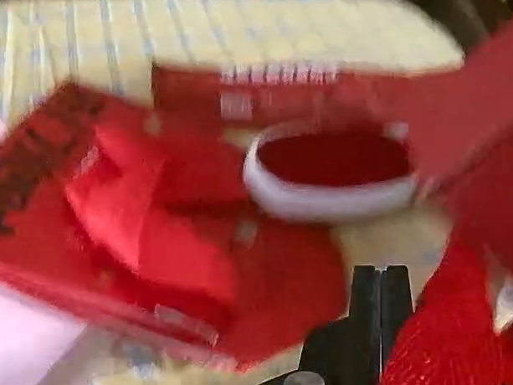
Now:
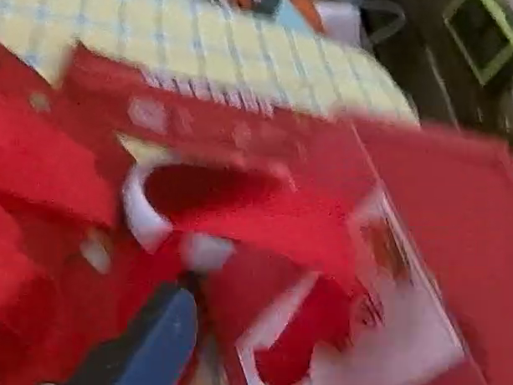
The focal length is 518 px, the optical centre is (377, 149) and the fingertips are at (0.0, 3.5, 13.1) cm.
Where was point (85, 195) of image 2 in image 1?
[230, 186]
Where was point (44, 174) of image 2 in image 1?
[194, 179]
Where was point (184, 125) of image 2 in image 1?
[268, 106]
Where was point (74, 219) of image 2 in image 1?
[227, 206]
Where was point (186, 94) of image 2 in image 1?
[258, 81]
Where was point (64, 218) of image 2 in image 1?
[219, 207]
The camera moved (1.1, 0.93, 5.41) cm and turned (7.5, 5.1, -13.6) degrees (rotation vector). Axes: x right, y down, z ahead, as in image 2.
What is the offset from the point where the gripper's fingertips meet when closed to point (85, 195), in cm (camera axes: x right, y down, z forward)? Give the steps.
Same point in image 1: (230, 186)
Lens distortion: too large to triangulate
Depth ~ 18.4 cm
Right of the camera ~ -11.7 cm
Down from the camera ~ 1.9 cm
From the fingertips = (right, down, depth) - fingertips = (-11.7, 1.9, 18.4) - (0.0, 3.5, 13.1) = (-11.7, -1.6, 5.3) cm
Between the fingers? no
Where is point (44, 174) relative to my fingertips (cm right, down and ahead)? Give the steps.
Same point in image 1: (194, 179)
Lens distortion: too large to triangulate
Depth ~ 17.0 cm
Right of the camera ~ -12.9 cm
Down from the camera ~ 1.0 cm
From the fingertips = (right, down, depth) - fingertips = (-12.9, 1.0, 17.0) - (0.0, 3.5, 13.1) = (-12.9, -2.5, 3.9) cm
Between the fingers? no
